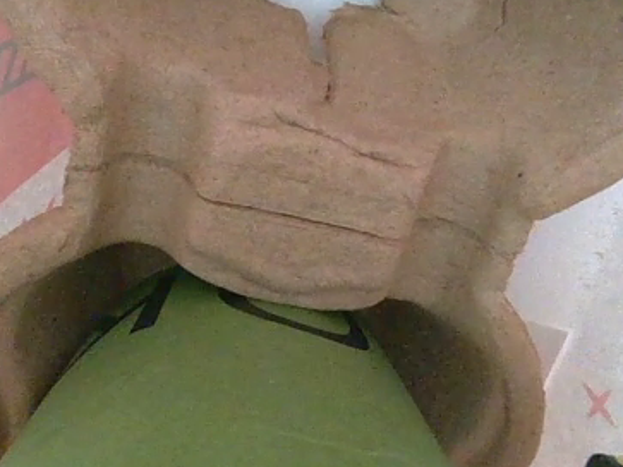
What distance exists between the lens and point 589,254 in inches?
6.20

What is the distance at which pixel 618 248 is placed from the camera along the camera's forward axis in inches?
6.18

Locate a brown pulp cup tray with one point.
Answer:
(318, 84)

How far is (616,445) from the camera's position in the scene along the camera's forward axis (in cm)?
17.8

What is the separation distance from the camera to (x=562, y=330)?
0.17 meters

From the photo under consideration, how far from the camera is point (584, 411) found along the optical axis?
6.84 inches
